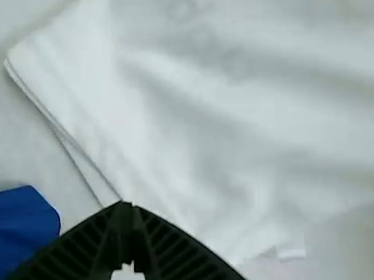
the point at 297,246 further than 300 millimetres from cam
no

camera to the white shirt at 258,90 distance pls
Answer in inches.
It's about 7.8 inches away.

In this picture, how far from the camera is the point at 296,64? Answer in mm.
Approximately 196 millimetres.

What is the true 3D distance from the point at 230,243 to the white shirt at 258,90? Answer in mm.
The distance is about 84 millimetres.

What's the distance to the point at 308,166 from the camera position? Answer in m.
0.214 metres or so.

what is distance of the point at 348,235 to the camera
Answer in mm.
It's 229 millimetres away.

